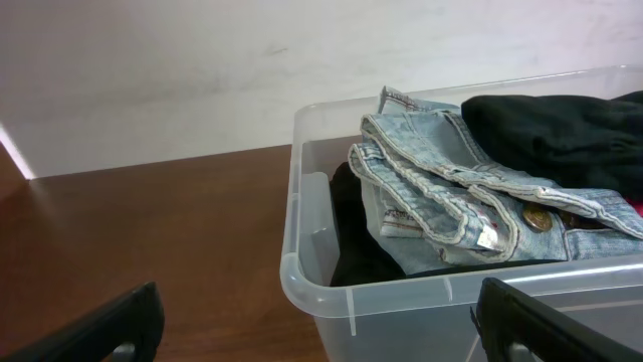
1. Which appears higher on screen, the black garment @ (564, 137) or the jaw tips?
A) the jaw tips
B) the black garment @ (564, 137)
B
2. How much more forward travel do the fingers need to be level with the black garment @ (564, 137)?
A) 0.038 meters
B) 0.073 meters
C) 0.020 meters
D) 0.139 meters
D
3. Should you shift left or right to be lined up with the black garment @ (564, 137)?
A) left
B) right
B
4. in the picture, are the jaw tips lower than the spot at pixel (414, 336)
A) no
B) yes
A
